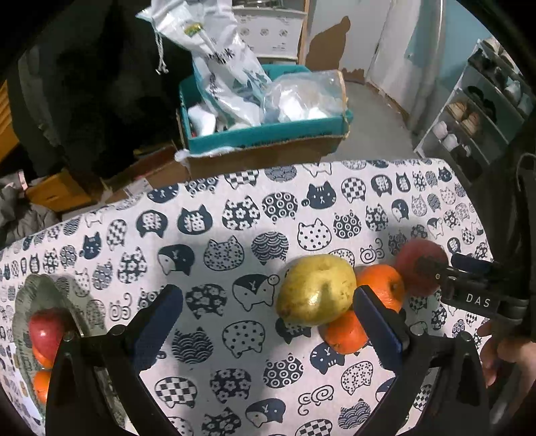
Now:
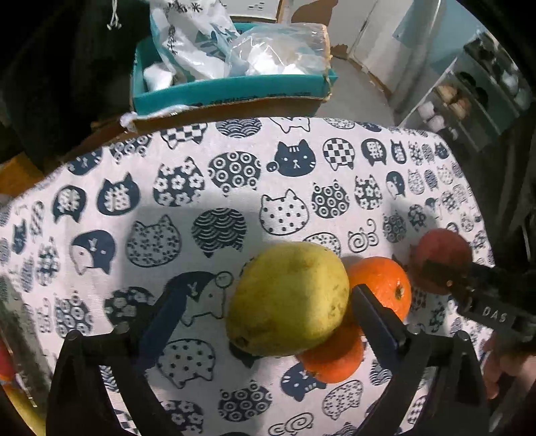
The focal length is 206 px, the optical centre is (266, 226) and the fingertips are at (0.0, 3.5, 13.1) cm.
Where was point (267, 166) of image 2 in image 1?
[302, 202]
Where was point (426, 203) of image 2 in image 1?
[428, 223]
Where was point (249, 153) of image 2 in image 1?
[289, 193]
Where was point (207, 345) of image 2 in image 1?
[260, 325]
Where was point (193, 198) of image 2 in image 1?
[252, 225]
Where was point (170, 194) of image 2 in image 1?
[235, 221]
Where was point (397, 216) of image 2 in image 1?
[400, 235]
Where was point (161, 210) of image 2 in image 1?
[229, 232]
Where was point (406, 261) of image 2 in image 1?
[403, 268]
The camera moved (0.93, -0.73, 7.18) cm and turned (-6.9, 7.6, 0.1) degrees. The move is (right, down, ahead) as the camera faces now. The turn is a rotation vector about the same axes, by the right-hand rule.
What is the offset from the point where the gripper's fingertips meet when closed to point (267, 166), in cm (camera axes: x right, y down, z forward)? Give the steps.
In image 1: (302, 202)
Lens distortion: too large to triangulate
Depth by eye ≈ 16.4 cm
Right of the camera = (x - centre x) · depth / focal length = (267 - 266) · 16.4 / 206 = 0.1 cm
Down from the camera = (y - centre y) · depth / focal length = (166 - 226) · 16.4 / 206 = -4.8 cm
Offset = (right, down, depth) - fingertips = (0.1, -4.8, 16.4) - (0.0, 3.5, 13.1) = (0.1, -8.3, 3.3) cm
Between the fingers? no
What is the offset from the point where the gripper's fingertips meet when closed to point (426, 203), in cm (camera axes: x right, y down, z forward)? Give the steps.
In image 1: (428, 223)
Lens distortion: too large to triangulate
Depth by eye ≈ 21.7 cm
Right of the camera ≈ 21.8 cm
Down from the camera ≈ -3.1 cm
Offset = (right, down, depth) - fingertips = (21.8, -3.1, 21.7) - (0.0, 3.5, 13.1) = (21.8, -6.6, 8.6) cm
Between the fingers? no
